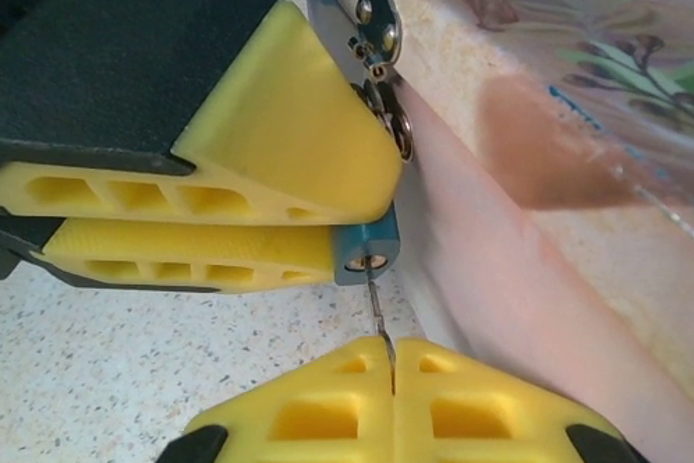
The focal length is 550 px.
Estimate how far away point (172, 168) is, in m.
0.074
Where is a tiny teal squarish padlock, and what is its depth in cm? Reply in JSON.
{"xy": [361, 247], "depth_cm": 10.2}
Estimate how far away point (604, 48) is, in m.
0.073
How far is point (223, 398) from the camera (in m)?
0.219
